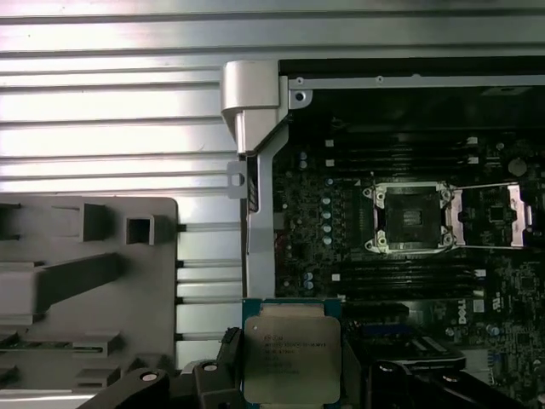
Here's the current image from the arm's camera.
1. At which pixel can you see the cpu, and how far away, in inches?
[291, 359], 6 in
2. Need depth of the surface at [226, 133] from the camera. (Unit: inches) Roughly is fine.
15
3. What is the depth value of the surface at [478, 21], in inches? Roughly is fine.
15
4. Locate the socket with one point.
[410, 220]
